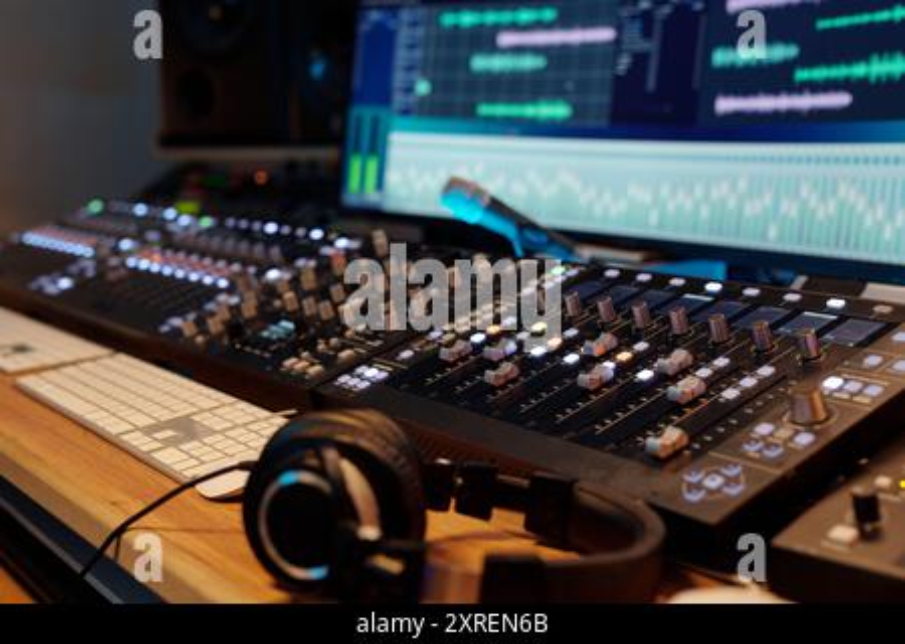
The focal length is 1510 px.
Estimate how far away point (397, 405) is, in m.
0.959
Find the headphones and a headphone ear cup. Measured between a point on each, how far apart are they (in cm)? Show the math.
Headphones: pixel (385, 500), depth ≈ 77.3 cm
Headphone ear cup: pixel (379, 465), depth ≈ 77.3 cm
Offset across the image ≈ 1.8 cm
Depth offset = 77.3 − 77.3 = 0.0 cm
Straight-line distance = √(offset across the image² + depth offset²) = √(1.8² + 0.0²) = 1.8 cm
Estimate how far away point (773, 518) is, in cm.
81.2
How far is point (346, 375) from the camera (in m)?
1.022
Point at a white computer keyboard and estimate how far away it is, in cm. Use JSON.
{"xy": [155, 413], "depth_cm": 103.0}
